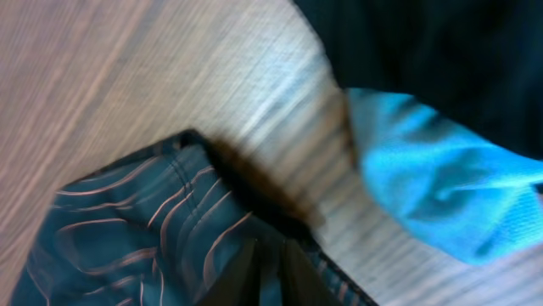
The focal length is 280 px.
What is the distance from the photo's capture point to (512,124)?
0.08 meters

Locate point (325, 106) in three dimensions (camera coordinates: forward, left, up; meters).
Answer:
(0.136, -0.028, 0.022)

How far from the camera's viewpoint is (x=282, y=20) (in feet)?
0.43

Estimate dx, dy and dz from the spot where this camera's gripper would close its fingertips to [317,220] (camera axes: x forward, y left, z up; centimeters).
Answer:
(5.5, -2.7, -0.3)

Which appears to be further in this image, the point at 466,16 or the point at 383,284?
the point at 383,284

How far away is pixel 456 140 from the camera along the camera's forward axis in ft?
0.33

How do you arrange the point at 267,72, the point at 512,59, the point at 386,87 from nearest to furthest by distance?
1. the point at 512,59
2. the point at 386,87
3. the point at 267,72

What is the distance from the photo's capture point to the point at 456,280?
0.14 metres

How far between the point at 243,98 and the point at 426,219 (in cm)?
10.1

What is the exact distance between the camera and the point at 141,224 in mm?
174

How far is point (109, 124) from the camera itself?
0.17 metres

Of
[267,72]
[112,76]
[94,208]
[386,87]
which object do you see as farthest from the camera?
[94,208]

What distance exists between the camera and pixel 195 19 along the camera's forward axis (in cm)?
14.1

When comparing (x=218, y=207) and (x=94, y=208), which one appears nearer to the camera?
(x=218, y=207)

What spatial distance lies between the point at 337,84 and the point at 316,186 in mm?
55

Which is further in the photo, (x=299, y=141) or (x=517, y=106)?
(x=299, y=141)

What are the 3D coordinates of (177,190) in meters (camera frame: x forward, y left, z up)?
(0.161, 0.053, -0.023)

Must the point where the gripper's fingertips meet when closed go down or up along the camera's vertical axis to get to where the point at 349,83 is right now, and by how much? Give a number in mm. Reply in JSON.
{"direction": "up", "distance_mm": 63}

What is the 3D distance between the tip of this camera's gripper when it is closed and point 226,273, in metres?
0.03

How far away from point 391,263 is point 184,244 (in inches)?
4.64

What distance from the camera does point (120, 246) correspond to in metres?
0.18

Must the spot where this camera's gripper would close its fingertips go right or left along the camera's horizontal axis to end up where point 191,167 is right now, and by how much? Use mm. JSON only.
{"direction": "left", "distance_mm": 44}

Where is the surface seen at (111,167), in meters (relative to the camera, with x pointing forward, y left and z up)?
(0.174, 0.100, -0.010)

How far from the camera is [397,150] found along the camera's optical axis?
0.363 ft

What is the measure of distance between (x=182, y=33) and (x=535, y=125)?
0.15m

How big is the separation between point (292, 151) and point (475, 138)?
7.8 cm
